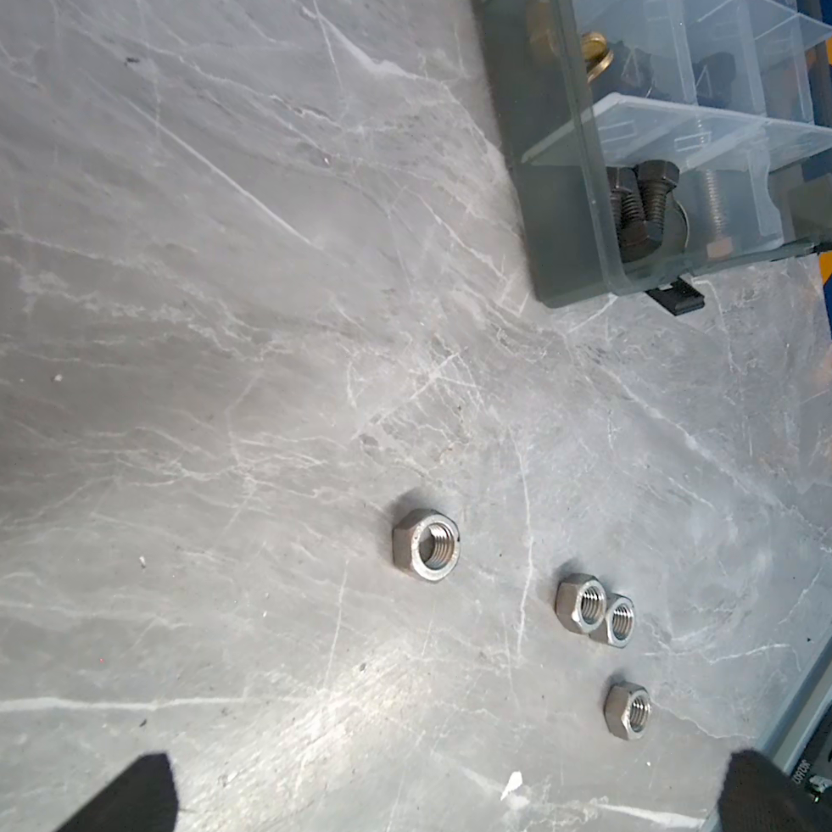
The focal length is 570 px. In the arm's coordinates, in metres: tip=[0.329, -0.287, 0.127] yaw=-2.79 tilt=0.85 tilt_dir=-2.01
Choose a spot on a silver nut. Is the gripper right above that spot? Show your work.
Silver nut: pixel (423, 536)
Where the gripper would land: (238, 662)
Gap right in the image ~ 0.067 m
Gap up in the image ~ 0.035 m
Image right, in the arm's axes = (cos(yaw), sin(yaw)) = (cos(-2.79), sin(-2.79)) = (-0.939, -0.344)
Image up, in the arm's axes = (-sin(yaw), cos(yaw)) = (0.344, -0.939)
Move = gap right * image right + gap up * image up = 0.067 * (-0.939, -0.344) + 0.035 * (0.344, -0.939) = (-0.051, -0.056) m
Goal = tip + move = (0.329, -0.287) + (-0.051, -0.056) = (0.278, -0.343) m
Length of the move = sqrt((-0.051)**2 + (-0.056)**2) = 0.076 m
Lined up (within 0.02 m)? 0.076 >= 0.02, so no
